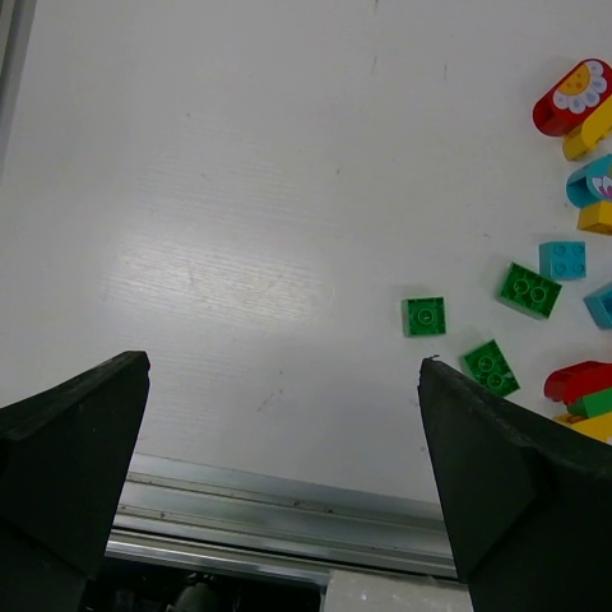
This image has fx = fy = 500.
If the green brick at 528,292 were removed, would the number of items to the left of the gripper, from the camera's view, go down?
no
If the camera rolled a full turn around its lens axis, which side of the image would the green brick at 528,292 be on, right or left?
right
